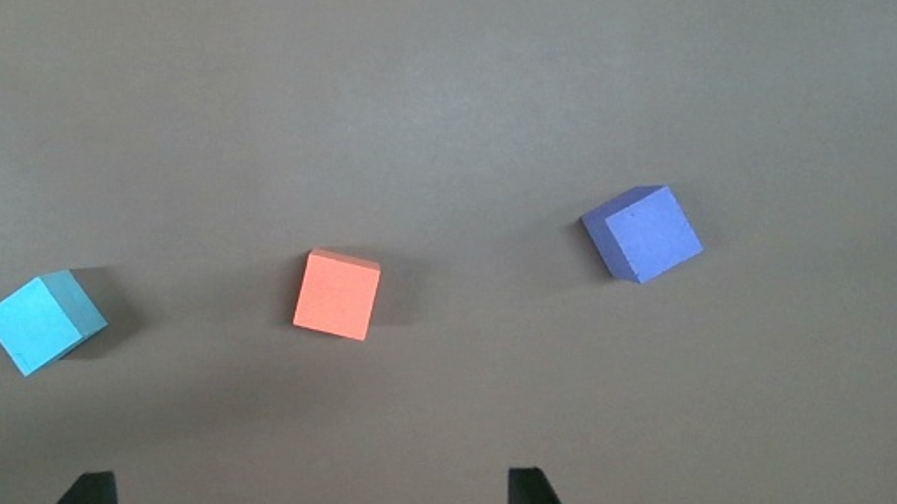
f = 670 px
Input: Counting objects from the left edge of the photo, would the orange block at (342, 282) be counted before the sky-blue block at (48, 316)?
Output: no
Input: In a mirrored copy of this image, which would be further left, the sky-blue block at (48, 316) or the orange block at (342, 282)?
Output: the orange block
